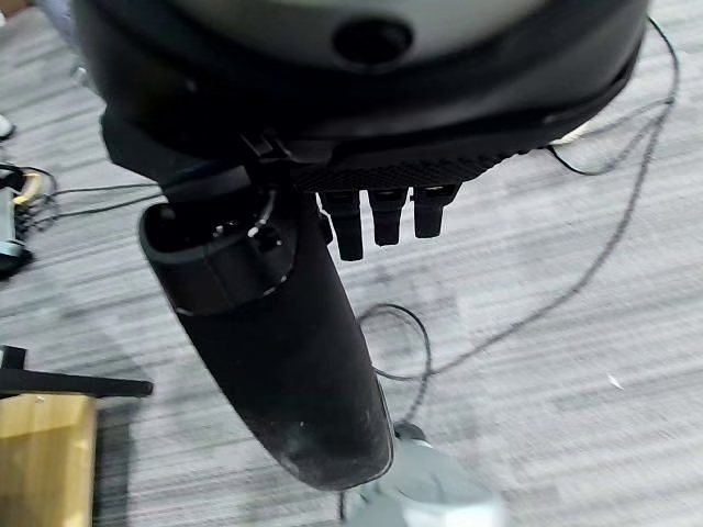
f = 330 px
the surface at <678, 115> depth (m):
0.61
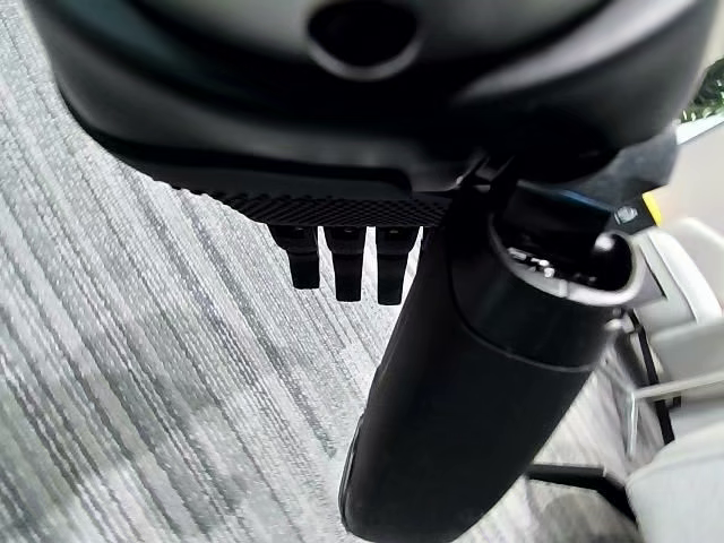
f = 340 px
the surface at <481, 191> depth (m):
0.06
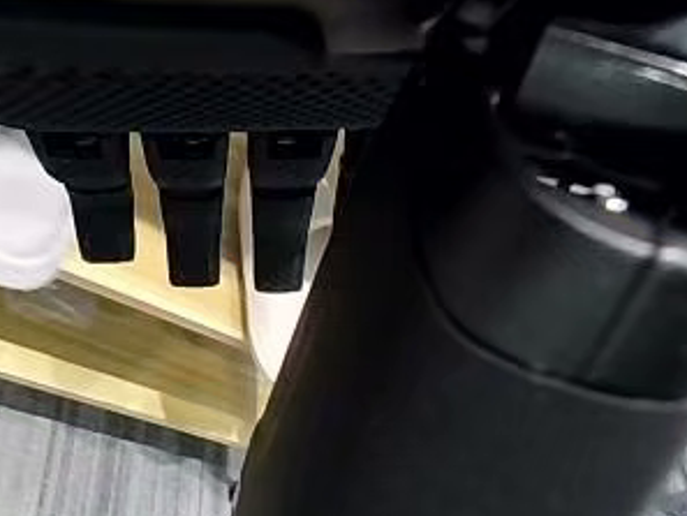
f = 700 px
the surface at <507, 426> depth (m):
0.07
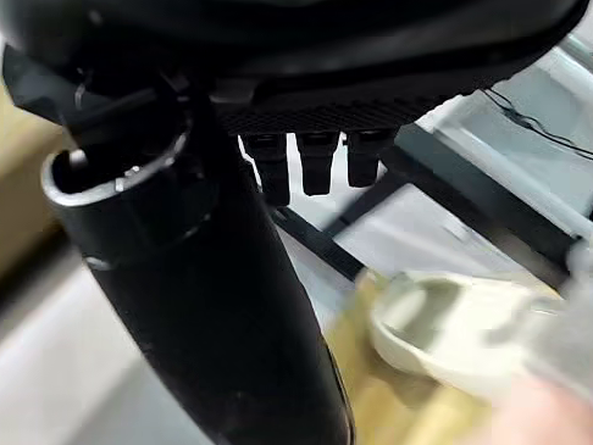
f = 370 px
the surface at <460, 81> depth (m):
0.06
